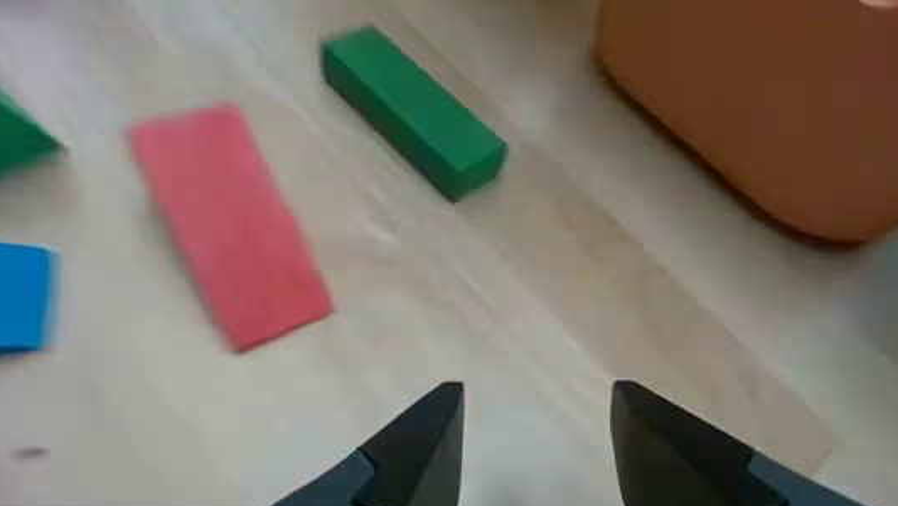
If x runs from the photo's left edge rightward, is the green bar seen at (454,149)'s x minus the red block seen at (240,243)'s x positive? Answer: yes
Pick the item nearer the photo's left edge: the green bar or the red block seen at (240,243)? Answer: the red block
